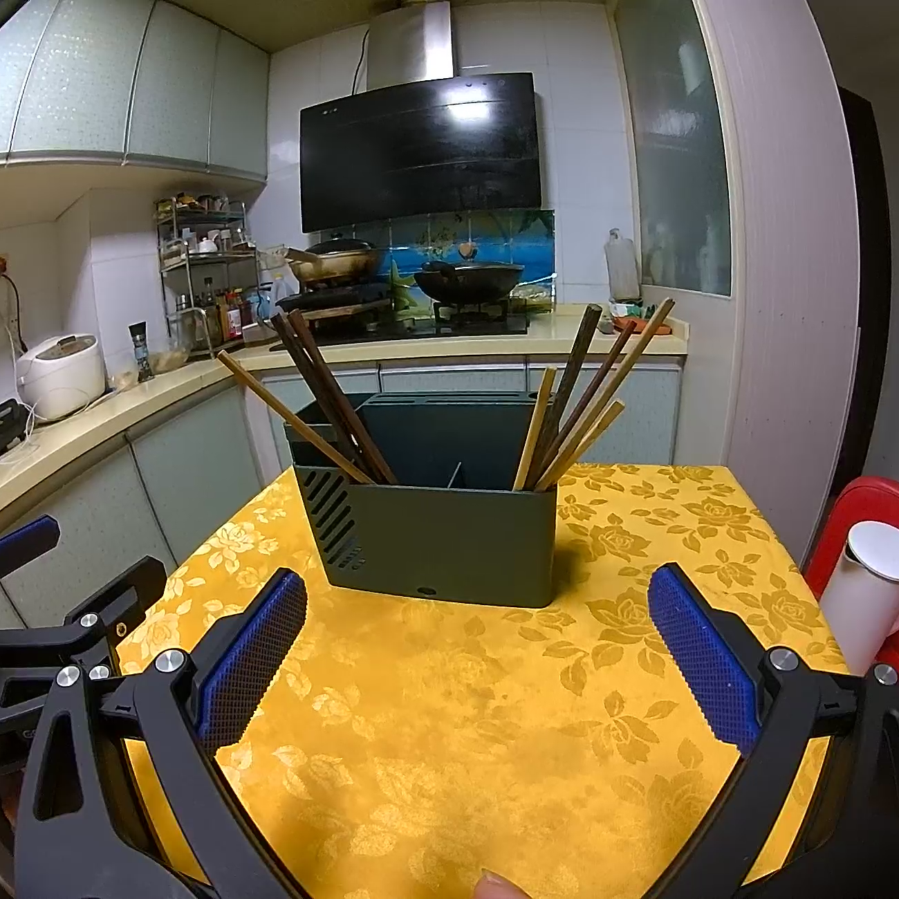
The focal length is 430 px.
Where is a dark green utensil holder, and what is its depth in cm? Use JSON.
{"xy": [455, 535], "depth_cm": 32.0}
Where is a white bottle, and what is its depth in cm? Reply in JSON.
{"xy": [620, 247], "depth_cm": 123.1}
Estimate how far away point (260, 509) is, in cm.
51.3
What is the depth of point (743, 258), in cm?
58.5
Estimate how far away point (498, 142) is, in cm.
111.6
